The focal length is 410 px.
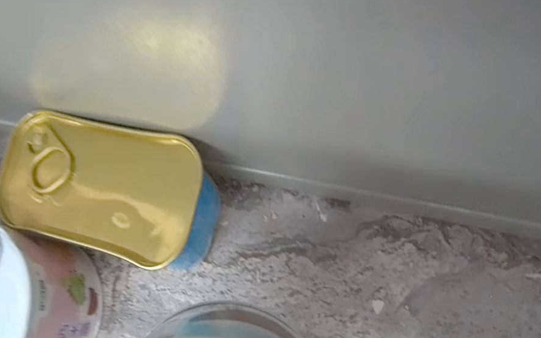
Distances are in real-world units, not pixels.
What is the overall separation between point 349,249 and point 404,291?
30mm

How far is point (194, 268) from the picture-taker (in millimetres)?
207

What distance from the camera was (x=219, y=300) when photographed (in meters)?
0.201

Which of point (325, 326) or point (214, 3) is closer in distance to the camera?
point (214, 3)

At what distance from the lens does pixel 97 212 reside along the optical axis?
0.171 m

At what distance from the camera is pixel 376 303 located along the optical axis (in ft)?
0.638

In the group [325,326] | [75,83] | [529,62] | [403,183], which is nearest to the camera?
[529,62]

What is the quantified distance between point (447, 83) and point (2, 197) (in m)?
0.186

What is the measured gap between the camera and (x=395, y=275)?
198 millimetres

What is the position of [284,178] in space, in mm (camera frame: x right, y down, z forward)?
(5, 6, 198)

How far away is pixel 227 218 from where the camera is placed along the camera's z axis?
214 mm

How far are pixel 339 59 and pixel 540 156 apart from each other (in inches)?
2.57

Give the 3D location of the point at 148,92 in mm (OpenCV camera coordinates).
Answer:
(-43, -24, 139)

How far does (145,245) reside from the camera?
0.539 ft

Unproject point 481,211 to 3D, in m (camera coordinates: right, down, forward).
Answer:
(0.083, 0.018, 0.181)

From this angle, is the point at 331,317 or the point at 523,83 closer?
the point at 523,83

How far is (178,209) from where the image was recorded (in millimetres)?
166

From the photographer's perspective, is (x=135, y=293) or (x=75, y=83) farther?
(x=135, y=293)

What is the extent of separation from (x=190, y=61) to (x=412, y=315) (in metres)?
0.147

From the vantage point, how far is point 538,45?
0.276 feet

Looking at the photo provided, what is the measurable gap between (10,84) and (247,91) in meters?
0.110

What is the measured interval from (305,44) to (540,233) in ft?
0.483

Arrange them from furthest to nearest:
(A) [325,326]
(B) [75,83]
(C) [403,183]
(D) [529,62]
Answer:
(A) [325,326] → (C) [403,183] → (B) [75,83] → (D) [529,62]
